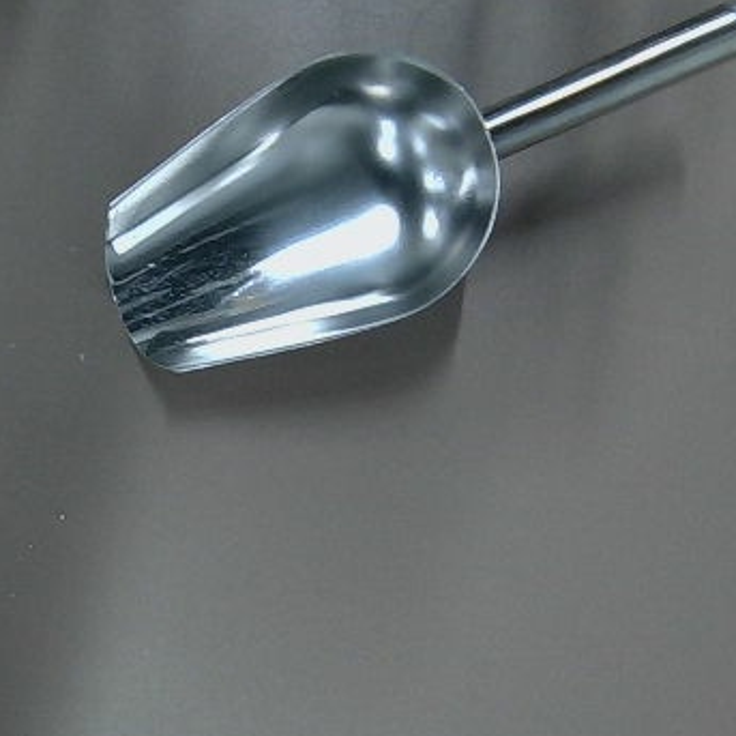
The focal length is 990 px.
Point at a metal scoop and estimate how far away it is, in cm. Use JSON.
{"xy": [333, 207], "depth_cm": 36.1}
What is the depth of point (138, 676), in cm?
38.1
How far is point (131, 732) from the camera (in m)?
0.38
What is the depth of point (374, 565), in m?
0.38
